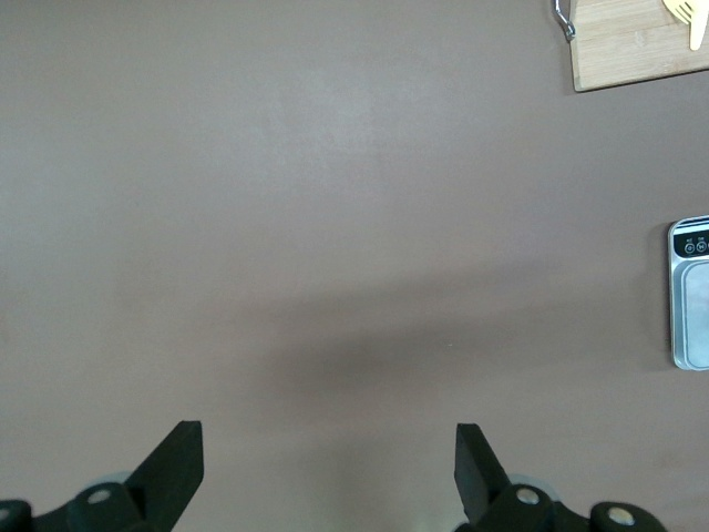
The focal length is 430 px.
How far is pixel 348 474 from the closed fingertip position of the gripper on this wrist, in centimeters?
51.0

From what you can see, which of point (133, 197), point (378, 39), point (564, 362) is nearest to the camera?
point (378, 39)

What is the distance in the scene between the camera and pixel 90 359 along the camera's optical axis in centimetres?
58.9

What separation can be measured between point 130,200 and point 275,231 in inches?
7.54

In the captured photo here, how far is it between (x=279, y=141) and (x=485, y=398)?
442 mm

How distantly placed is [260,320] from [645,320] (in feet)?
1.704

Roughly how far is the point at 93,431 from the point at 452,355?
521 mm

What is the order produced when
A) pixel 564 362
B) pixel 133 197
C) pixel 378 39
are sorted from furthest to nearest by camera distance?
pixel 564 362 → pixel 133 197 → pixel 378 39

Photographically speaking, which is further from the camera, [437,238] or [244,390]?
[244,390]

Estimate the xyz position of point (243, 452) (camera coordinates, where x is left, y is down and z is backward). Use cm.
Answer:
(16.5, 26.1, -61.2)

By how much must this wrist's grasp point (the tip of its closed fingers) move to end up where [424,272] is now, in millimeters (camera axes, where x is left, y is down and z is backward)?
(-98, -61, -401)

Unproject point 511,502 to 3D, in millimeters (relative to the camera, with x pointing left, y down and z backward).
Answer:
(-37, 56, -103)

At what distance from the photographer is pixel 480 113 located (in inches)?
20.91

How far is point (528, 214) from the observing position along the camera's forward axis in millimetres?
552

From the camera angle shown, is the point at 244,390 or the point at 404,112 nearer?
the point at 404,112

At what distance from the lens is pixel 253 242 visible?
1.837 feet

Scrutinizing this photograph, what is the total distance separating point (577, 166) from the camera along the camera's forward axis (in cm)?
54.1

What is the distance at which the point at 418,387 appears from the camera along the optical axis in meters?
0.594

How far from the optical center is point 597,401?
0.596 meters

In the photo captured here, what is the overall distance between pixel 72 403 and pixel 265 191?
41.0 centimetres

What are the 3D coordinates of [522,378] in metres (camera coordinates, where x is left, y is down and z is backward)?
(-0.227, 0.149, -0.590)

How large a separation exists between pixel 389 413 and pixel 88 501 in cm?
53.1

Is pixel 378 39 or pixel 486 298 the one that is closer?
pixel 378 39

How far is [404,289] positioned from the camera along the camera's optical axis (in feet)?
1.870

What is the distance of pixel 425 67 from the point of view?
20.54 inches

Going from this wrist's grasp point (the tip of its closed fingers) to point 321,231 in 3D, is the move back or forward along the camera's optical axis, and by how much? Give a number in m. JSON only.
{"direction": "forward", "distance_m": 0.393}

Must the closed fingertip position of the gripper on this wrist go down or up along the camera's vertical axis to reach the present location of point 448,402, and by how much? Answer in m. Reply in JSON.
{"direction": "down", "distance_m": 0.122}
